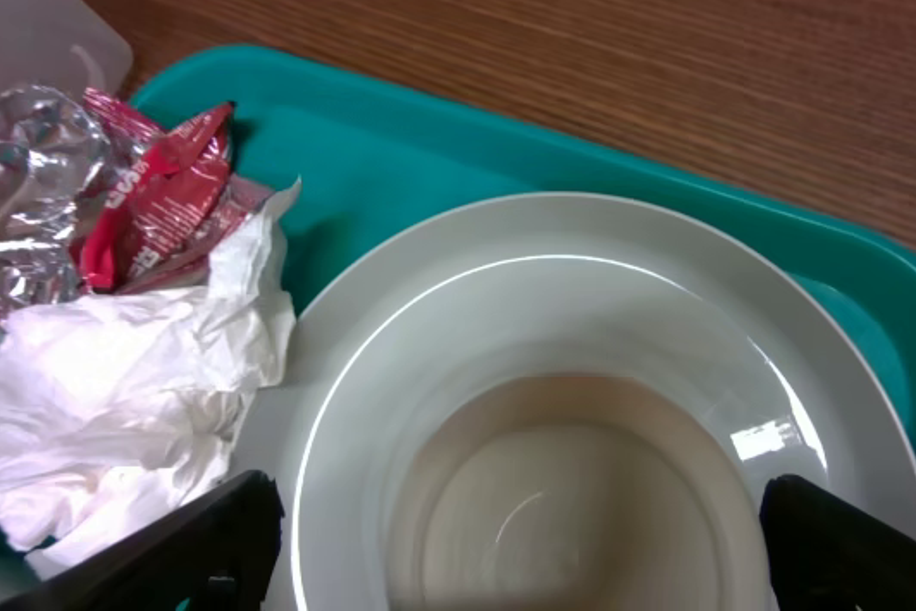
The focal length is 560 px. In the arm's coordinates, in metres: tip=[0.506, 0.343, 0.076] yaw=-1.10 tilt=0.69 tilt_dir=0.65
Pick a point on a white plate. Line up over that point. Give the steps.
White plate: pixel (541, 283)
Spot straight below the gripper: (553, 477)
Offset right in the image ~ -0.004 m
Offset up in the image ~ 0.060 m
Image right, in the arm's axes = (cos(yaw), sin(yaw)) = (cos(-1.10), sin(-1.10)) = (0.454, -0.891)
Image up, in the arm's axes = (-sin(yaw), cos(yaw)) = (0.891, 0.454)
Move = offset right * image right + offset up * image up = -0.004 * (0.454, -0.891) + 0.060 * (0.891, 0.454) = (0.052, 0.031) m
Goal = tip + move = (0.506, 0.343) + (0.052, 0.031) = (0.558, 0.374) m
Distance to move = sqrt(0.052**2 + 0.031**2) = 0.061 m
Lined up before moving (within 0.02 m)? 0.061 >= 0.02, so no
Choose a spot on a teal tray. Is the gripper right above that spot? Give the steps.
Teal tray: pixel (398, 154)
Spot straight below the gripper: (553, 477)
Offset right in the image ~ -0.056 m
Offset up in the image ~ 0.112 m
Image right, in the arm's axes = (cos(yaw), sin(yaw)) = (cos(-1.10), sin(-1.10)) = (0.454, -0.891)
Image up, in the arm's axes = (-sin(yaw), cos(yaw)) = (0.891, 0.454)
Move = offset right * image right + offset up * image up = -0.056 * (0.454, -0.891) + 0.112 * (0.891, 0.454) = (0.074, 0.101) m
Goal = tip + move = (0.506, 0.343) + (0.074, 0.101) = (0.580, 0.444) m
Distance to move = sqrt(0.074**2 + 0.101**2) = 0.125 m
Lined up (within 0.02 m)? 0.125 >= 0.02, so no
